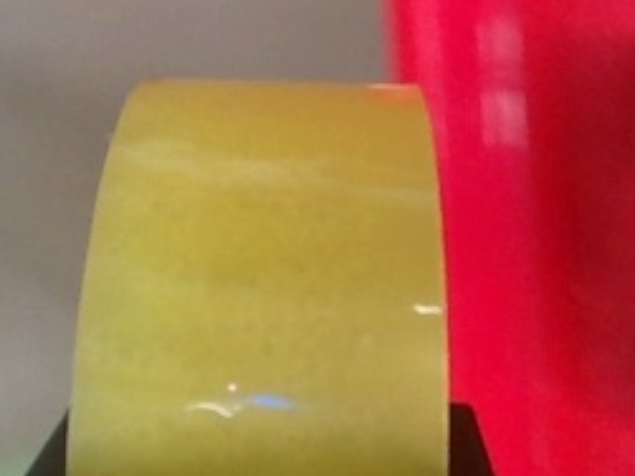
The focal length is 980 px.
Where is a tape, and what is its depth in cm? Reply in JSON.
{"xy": [261, 375], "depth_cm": 11.8}
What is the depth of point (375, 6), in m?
0.338
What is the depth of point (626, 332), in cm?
28.4
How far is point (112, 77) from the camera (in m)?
0.510
